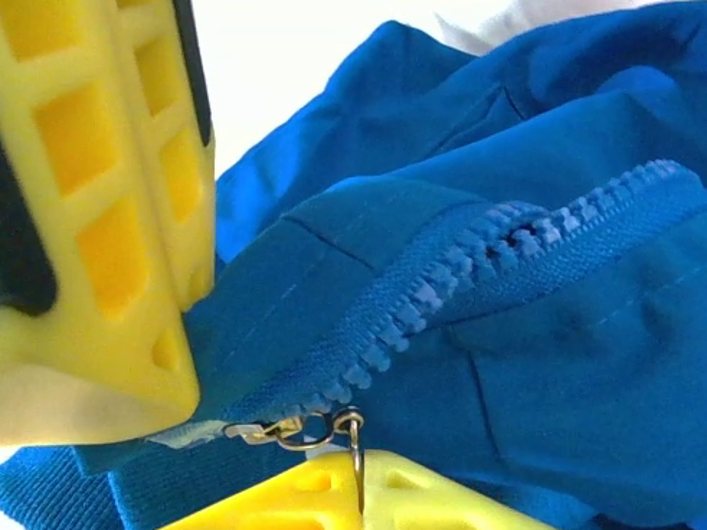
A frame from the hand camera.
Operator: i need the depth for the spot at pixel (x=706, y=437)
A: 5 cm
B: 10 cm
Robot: B: 10 cm
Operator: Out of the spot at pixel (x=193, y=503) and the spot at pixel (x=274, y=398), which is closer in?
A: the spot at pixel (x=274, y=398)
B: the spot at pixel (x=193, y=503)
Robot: A: the spot at pixel (x=274, y=398)
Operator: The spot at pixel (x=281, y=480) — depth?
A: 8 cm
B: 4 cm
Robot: A: 8 cm
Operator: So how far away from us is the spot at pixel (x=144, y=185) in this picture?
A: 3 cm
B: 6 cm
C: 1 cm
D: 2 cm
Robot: B: 6 cm
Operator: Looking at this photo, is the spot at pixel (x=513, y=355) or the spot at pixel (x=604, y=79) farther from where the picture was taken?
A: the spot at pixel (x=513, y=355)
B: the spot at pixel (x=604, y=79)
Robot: B: the spot at pixel (x=604, y=79)
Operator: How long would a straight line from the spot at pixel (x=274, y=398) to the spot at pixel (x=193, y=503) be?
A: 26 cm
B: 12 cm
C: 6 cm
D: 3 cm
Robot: C: 6 cm
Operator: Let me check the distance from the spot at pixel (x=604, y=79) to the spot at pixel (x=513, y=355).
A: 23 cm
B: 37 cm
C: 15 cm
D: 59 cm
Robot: C: 15 cm
